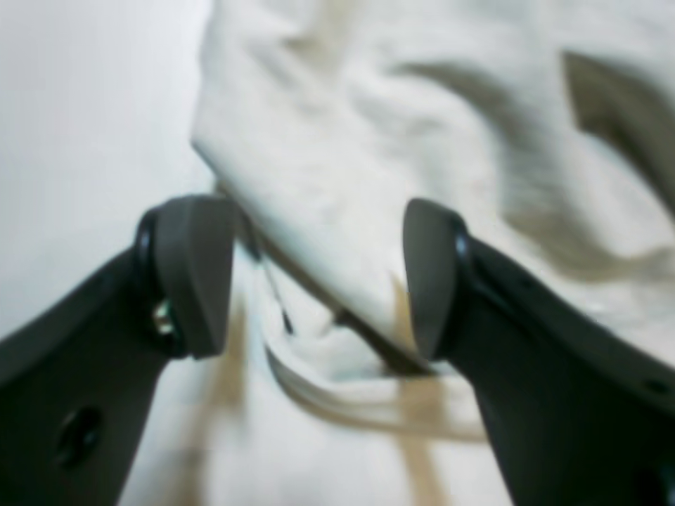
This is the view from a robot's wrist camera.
Point 628,230 is at a depth of 171 mm.
In this image, the depth of point 83,62 is roughly 135 mm.
The range from the camera to point 71,120 is 135 mm.
The distance between the lens and point 478,134 is 172 mm.
The estimated depth of point 40,149 from the camera is 133 mm.
Looking through the camera, point 76,199 is about 136 mm away.
Point 69,90 lies at roughly 135 mm from the camera.
